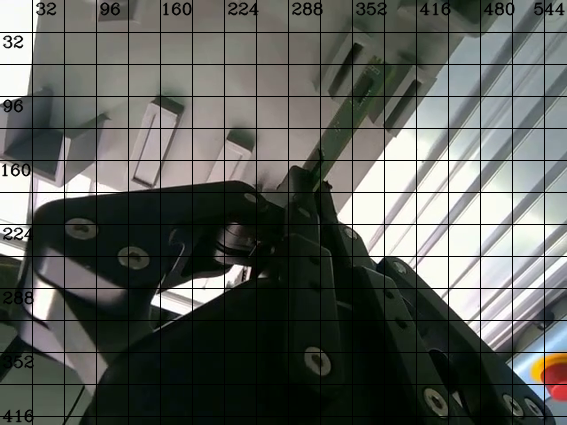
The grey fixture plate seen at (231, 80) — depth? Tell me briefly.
Somewhere near 19.8 centimetres.
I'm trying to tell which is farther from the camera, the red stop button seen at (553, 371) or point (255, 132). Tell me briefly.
That's the red stop button seen at (553, 371).
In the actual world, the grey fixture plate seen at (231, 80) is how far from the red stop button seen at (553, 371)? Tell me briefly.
Close to 31.6 centimetres.
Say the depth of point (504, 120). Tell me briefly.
Looks like 21.4 centimetres.
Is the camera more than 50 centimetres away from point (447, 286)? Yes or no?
no
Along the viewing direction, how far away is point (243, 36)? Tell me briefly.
Looks like 18.7 centimetres.
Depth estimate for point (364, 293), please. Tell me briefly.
That's 9.4 centimetres.
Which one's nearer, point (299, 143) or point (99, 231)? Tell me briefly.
Point (99, 231) is the nearer one.
